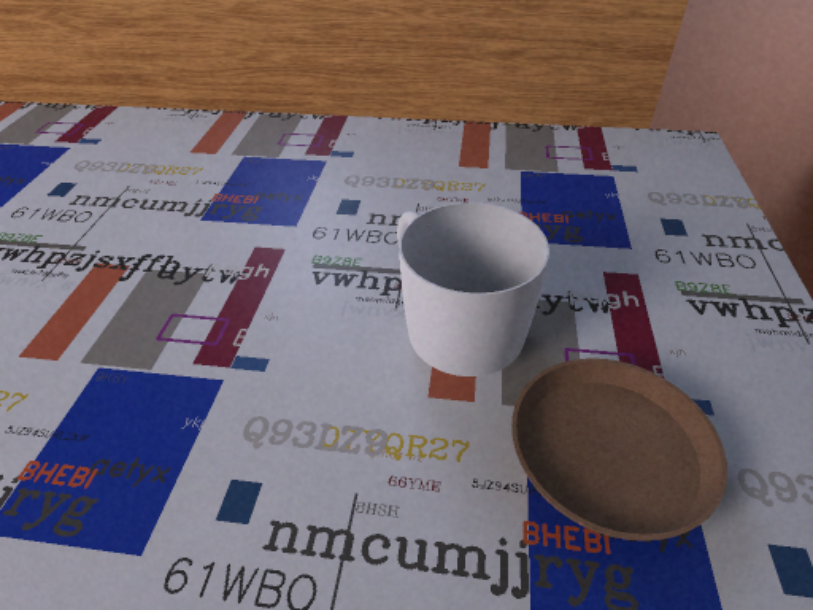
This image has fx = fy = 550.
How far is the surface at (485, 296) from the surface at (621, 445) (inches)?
5
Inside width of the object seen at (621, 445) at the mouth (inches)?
4
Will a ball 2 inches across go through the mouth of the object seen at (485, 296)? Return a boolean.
True
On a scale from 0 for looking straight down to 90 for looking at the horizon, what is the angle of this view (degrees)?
46
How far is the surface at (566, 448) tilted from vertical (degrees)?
90
